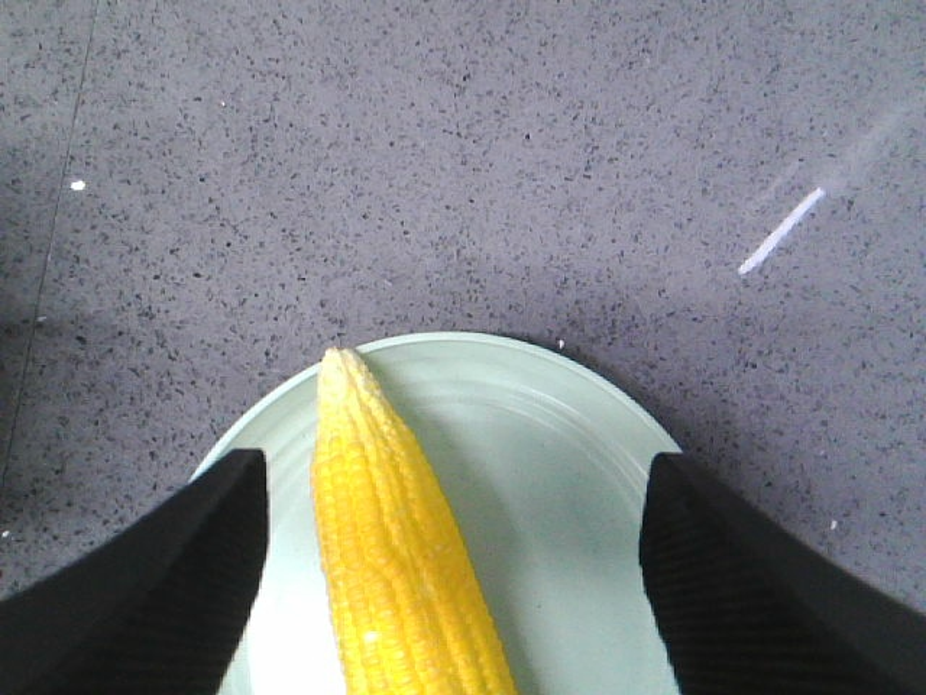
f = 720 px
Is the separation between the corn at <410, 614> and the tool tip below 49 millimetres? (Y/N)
N

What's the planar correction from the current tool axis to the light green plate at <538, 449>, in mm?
29 millimetres to the right, then 63 millimetres down

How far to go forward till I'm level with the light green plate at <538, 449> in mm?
About 123 millimetres

